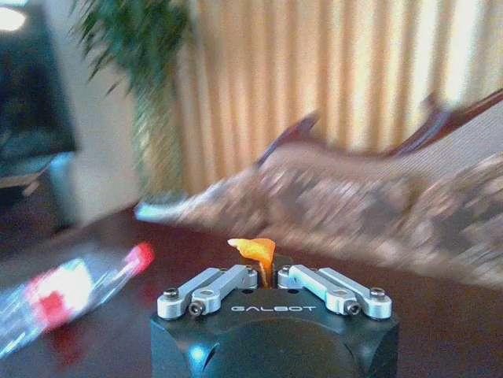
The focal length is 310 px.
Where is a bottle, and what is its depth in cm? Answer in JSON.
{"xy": [45, 302], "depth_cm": 34.6}
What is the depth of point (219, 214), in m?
1.39
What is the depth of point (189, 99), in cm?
259.2
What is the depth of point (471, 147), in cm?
128.2
